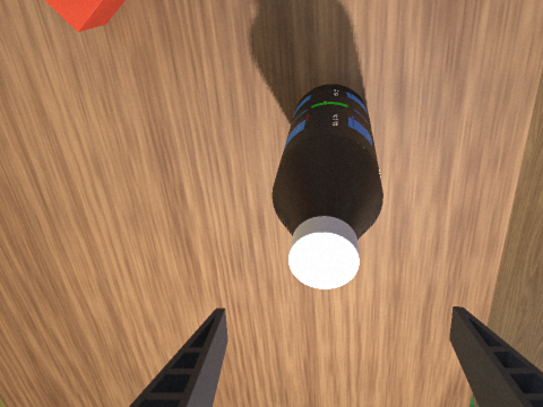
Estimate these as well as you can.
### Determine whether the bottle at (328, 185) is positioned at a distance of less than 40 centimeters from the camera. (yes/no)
Yes

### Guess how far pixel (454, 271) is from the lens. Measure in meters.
Depth: 0.393 meters.

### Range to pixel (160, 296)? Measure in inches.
Depth: 18.1 inches.

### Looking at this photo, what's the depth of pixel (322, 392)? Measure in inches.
Approximately 19.8 inches.

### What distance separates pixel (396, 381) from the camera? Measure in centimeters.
47.6 centimeters or so.

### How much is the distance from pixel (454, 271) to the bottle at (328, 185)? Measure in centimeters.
Somewhere around 25.0 centimeters.

